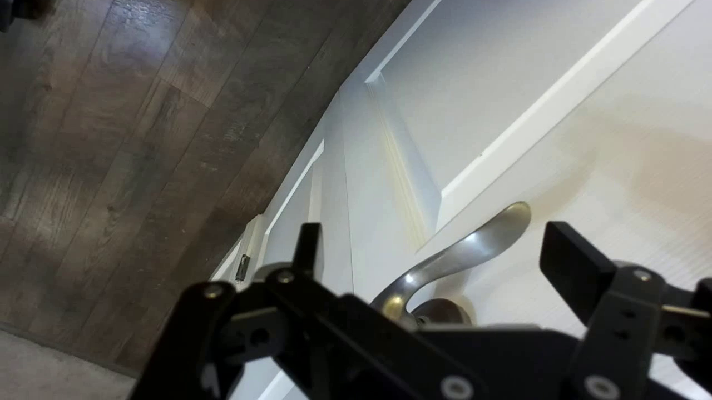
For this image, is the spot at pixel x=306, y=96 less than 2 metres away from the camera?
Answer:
Yes.
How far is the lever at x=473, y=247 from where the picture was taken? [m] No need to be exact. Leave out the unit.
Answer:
0.22
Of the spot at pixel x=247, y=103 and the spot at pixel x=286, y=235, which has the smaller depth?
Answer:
spot at pixel x=286, y=235
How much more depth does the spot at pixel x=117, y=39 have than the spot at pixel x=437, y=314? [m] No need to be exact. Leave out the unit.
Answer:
0.78
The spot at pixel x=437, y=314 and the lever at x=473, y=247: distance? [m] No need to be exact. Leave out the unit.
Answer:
0.06
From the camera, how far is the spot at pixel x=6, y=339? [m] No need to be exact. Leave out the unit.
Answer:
1.44
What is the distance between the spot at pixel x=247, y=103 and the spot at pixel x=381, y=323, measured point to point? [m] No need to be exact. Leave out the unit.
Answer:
1.12
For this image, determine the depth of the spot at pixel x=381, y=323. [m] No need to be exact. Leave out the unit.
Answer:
0.09
